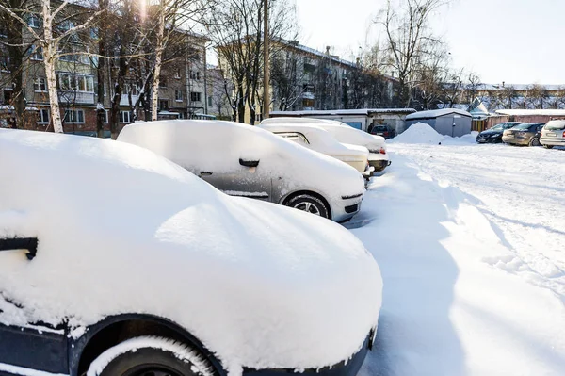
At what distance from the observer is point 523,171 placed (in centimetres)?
1103

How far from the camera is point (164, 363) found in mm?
1571

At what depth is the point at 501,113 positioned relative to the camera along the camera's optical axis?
123ft

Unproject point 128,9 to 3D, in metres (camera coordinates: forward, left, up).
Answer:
(14.00, 6.28, 7.26)

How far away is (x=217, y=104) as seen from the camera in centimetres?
4859

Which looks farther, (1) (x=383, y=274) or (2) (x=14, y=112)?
(2) (x=14, y=112)

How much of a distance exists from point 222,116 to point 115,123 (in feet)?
93.4

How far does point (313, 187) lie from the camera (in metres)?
4.85

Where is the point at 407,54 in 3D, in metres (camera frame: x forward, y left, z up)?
(35.12, -12.78, 13.69)

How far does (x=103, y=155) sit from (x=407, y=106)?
3959 centimetres

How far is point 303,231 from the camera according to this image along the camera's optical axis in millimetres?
2283

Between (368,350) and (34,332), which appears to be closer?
(34,332)

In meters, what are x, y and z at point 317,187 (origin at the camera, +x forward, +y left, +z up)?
(4.85, -0.50, 0.01)

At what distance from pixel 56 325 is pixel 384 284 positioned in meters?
2.53

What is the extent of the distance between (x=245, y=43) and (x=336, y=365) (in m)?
27.4

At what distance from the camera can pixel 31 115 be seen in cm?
1366

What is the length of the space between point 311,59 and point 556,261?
41985 millimetres

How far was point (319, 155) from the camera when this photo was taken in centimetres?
538

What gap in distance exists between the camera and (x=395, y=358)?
224cm

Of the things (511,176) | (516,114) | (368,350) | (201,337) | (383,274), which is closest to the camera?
(201,337)

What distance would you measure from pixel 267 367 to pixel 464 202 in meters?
6.40

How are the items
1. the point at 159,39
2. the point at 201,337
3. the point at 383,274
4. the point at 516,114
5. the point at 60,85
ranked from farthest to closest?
1. the point at 516,114
2. the point at 60,85
3. the point at 159,39
4. the point at 383,274
5. the point at 201,337

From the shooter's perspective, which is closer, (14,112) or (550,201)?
(550,201)
